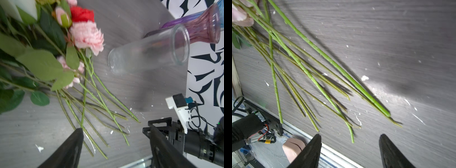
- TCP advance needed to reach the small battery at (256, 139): 14.3 cm
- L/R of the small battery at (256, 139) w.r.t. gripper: left
